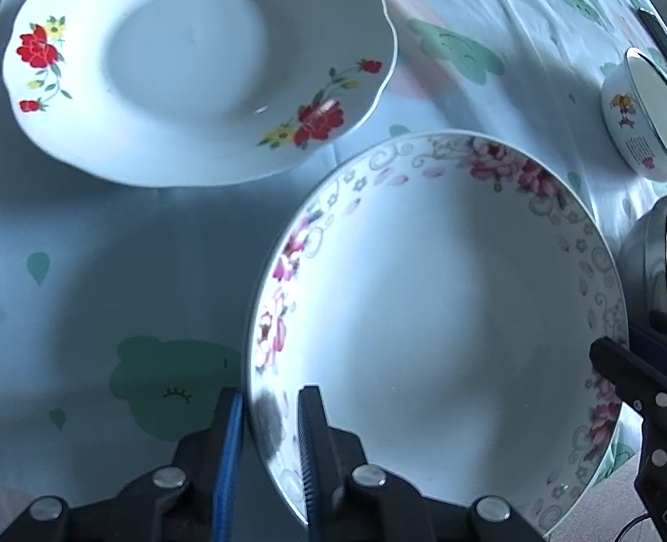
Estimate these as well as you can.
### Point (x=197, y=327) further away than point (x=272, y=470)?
Yes.

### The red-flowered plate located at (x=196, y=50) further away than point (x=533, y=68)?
No.

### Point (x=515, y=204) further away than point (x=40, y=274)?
Yes.

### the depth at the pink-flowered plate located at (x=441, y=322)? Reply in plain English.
Relative to the camera, the pink-flowered plate located at (x=441, y=322) sits at a depth of 16.8 cm.

